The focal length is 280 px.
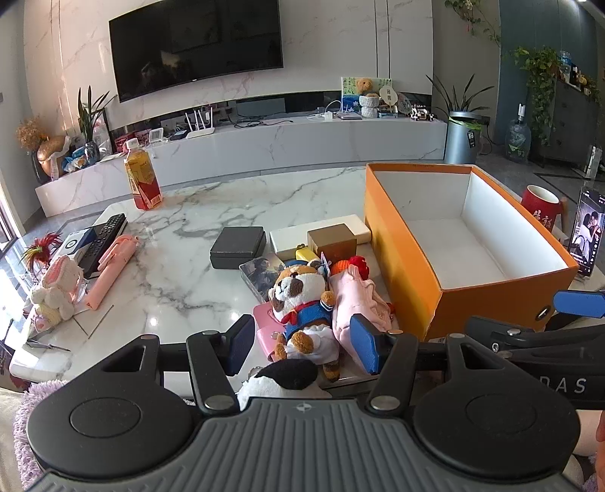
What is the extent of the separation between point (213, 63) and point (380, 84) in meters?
1.202

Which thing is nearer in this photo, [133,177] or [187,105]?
[133,177]

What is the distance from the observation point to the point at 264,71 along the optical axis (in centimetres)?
165.0

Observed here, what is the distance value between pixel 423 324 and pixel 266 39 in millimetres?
1916

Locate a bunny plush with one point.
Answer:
[57, 288]

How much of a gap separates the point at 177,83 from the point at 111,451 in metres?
2.087

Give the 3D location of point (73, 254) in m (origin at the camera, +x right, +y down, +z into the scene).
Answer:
(-0.444, 0.004, 0.414)

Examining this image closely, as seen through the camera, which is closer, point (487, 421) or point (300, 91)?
point (487, 421)

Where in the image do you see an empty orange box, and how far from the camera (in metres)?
(401, 242), 0.303 metres

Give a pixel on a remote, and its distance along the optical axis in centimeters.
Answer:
(104, 238), 47.9 centimeters

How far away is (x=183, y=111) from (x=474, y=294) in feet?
6.959

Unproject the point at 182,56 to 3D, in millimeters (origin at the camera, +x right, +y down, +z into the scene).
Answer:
(-801, -1310, 1419)

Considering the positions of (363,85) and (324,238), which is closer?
(324,238)

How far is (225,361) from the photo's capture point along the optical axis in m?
0.101

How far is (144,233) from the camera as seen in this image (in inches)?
21.13

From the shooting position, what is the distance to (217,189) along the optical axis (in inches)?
26.88

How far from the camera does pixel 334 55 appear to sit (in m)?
1.621

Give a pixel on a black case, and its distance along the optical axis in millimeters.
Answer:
(237, 246), 419 millimeters

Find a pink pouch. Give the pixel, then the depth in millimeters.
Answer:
(359,299), 249 millimeters

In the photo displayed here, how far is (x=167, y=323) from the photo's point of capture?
0.345 meters

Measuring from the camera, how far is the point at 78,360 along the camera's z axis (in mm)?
284

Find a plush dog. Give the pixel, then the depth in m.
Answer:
[303,299], 0.274 m

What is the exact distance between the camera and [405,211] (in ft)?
1.593
